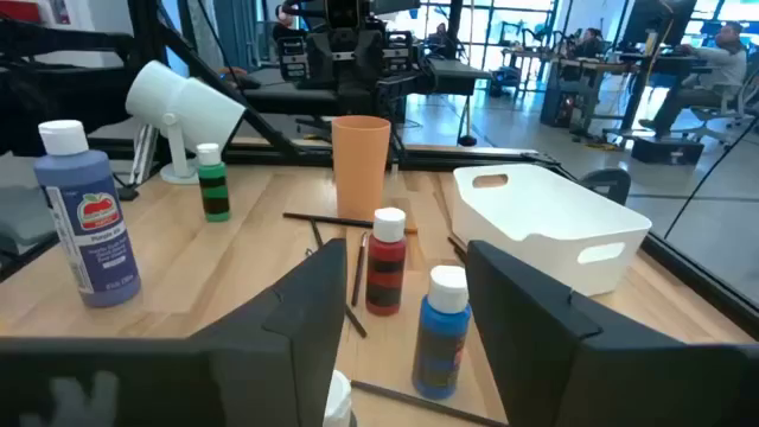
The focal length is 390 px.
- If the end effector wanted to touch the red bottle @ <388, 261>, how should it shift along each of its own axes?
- 1 mm left; 99 mm down; 201 mm forward
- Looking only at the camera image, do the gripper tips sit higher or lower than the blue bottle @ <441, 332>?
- higher
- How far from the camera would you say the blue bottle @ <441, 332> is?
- 249 mm
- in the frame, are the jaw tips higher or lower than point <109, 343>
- higher
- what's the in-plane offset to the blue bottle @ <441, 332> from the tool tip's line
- 31 mm right; 103 mm down
